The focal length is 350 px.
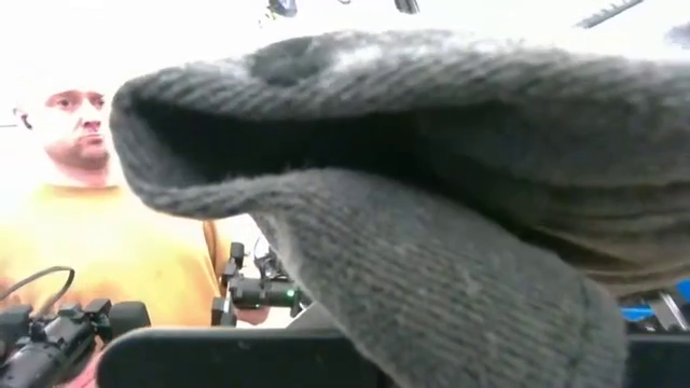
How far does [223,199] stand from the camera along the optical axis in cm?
5.7

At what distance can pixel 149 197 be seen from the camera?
5.8 cm
